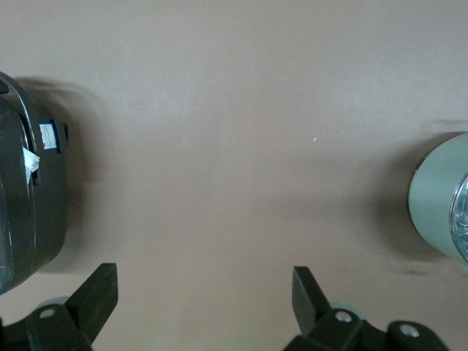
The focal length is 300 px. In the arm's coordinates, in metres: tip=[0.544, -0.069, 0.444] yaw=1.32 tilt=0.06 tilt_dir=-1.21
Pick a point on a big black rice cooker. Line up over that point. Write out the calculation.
Big black rice cooker: pixel (14, 205)
Going straight down, the gripper lands at: (229, 173)
Error right in the image ~ -0.324 m
Error up in the image ~ -0.021 m
Image right, in the arm's axes = (cos(yaw), sin(yaw)) = (cos(1.32), sin(1.32)) = (0.248, 0.969)
Image up, in the arm's axes = (-sin(yaw), cos(yaw)) = (-0.969, 0.248)
Move = error right * image right + error up * image up = -0.324 * (0.248, 0.969) + (-0.021) * (-0.969, 0.248) = (-0.060, -0.319) m
Target = tip + move = (0.544, -0.069) + (-0.060, -0.319) = (0.484, -0.388) m
Distance to move = sqrt((-0.060)**2 + (-0.319)**2) = 0.325 m
Lined up to begin with (within 0.02 m)? 0.325 >= 0.02, so no
